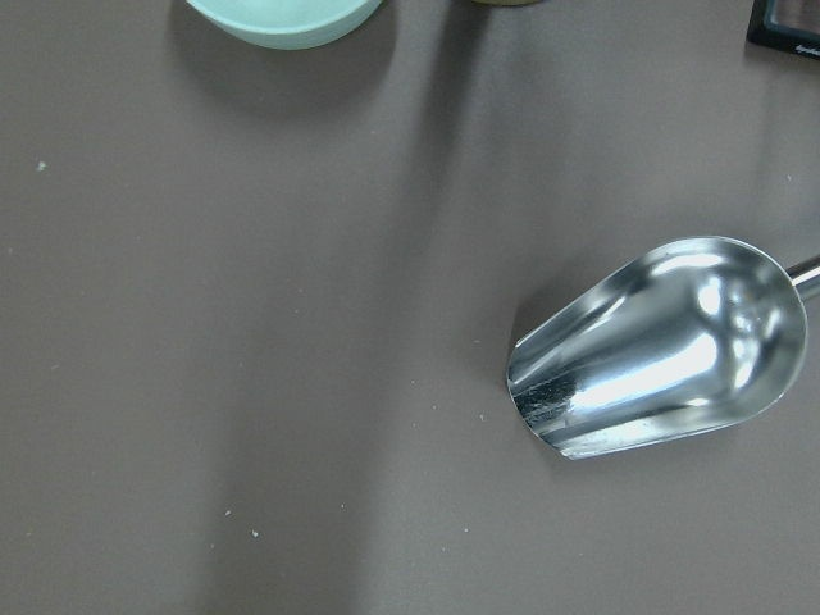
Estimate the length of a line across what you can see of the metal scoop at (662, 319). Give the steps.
Physical size: about 9.8 cm
Opposite edges: (647, 252), (689, 436)
Size in pixels = sqrt((689 - 647)^2 + (436 - 252)^2) = 189 px
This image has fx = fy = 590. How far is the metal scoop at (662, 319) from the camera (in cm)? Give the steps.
Depth = focal length * physical size / size in pixels = 590 * 9.8 / 189 = 30.6 cm
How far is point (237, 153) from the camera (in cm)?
34.5
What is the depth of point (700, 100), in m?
0.344
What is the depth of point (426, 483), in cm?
33.4
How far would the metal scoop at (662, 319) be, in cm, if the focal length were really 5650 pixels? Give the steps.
Depth = focal length * physical size / size in pixels = 5650 * 9.8 / 189 = 293.0 cm
